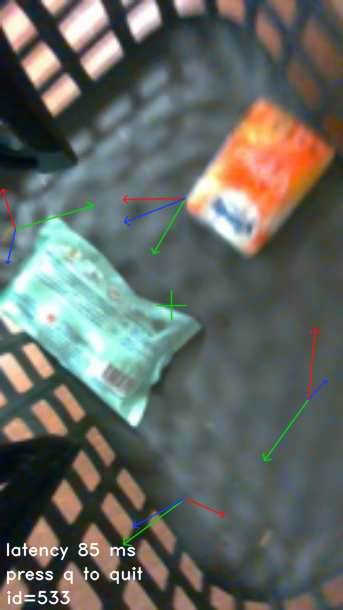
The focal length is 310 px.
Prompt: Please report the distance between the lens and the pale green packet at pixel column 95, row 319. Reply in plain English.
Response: About 20.0 cm from the camera.

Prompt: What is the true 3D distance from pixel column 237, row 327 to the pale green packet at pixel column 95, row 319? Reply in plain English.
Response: roughly 9.5 cm

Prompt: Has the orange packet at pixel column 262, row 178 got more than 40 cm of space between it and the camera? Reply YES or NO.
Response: NO.

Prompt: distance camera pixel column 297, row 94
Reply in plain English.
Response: About 18.2 cm.

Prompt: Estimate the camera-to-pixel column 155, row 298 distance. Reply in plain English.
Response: Looks like 21.9 cm.

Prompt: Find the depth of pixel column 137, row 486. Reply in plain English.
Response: Roughly 21.6 cm.

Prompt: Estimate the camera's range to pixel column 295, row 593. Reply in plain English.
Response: The depth is 21.2 cm.

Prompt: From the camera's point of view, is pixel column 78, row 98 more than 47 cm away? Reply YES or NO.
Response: NO.

